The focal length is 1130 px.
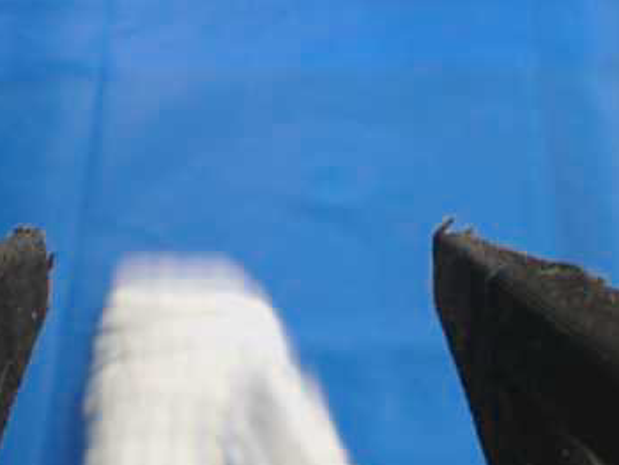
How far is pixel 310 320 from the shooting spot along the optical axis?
0.608 metres

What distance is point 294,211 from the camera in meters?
0.645

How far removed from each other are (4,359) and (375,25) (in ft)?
1.916

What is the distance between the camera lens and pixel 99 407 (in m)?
0.581

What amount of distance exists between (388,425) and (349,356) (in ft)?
0.141

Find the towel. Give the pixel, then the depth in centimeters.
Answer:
[198, 451], 56.3 centimeters

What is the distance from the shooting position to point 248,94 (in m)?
0.686

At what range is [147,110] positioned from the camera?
0.684 metres

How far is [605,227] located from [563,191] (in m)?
0.031

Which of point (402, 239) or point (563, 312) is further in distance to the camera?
point (402, 239)

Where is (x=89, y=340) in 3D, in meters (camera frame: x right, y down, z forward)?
(-0.120, 0.059, 0.609)

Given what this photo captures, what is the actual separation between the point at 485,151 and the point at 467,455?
0.186 meters

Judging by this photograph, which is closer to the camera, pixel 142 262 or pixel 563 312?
pixel 563 312

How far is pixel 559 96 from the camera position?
2.218ft

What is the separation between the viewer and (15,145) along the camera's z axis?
2.218 feet

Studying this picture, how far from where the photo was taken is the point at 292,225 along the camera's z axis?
641mm

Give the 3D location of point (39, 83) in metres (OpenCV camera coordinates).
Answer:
(-0.169, -0.093, 0.696)
